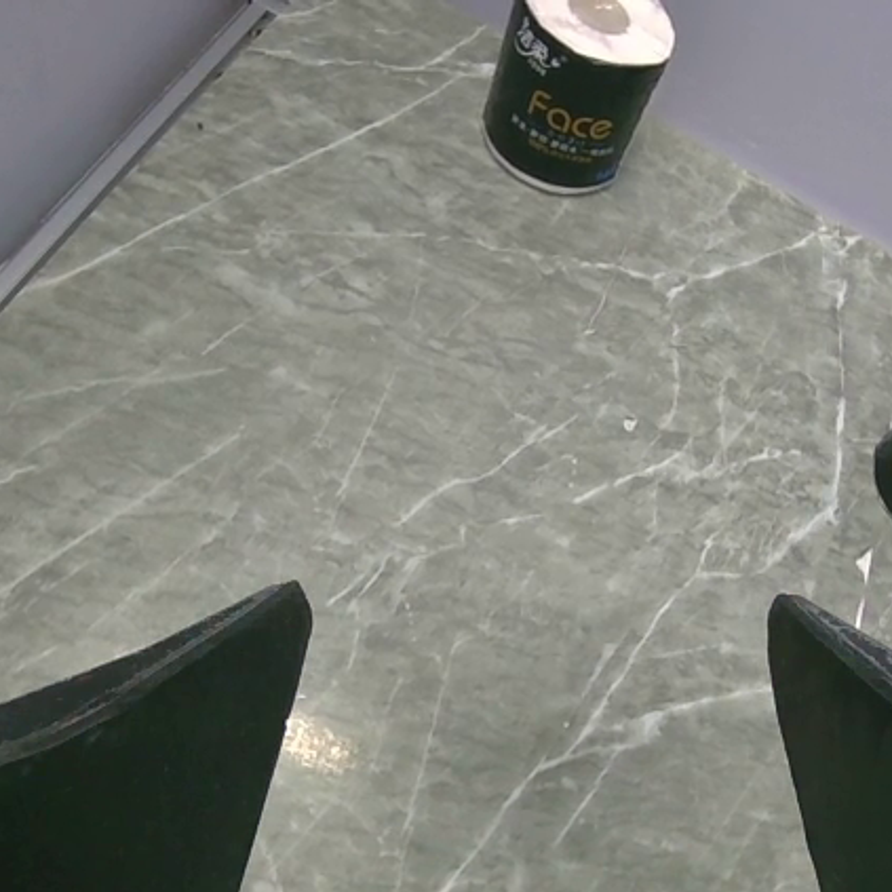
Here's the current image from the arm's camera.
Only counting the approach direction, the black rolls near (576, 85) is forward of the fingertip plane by 43 cm.
